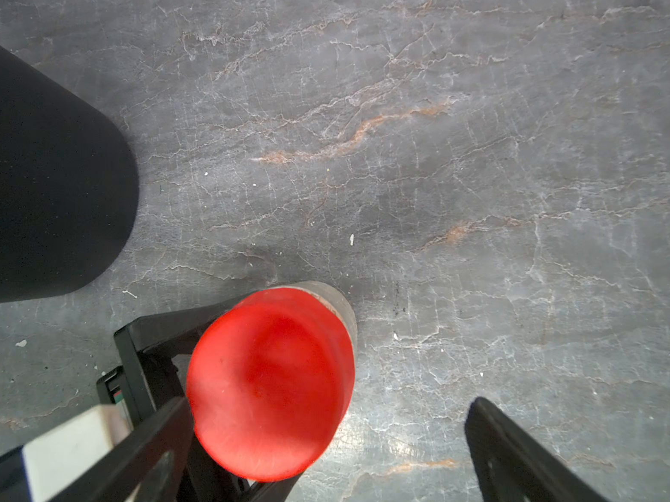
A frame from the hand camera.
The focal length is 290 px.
In this image, the depth of the grey table near (506, 171) is roughly 23.7 centimetres.
Looking at the point at (237, 342) and the point at (393, 55), the camera sits closer to the point at (237, 342).
The distance between the lens and the point at (168, 114) is 26.6 centimetres.
The point at (418, 168) sits 24.3 centimetres from the camera.
The distance from the grey table near (506, 171) to the point at (168, 114) is 30.4 centimetres.
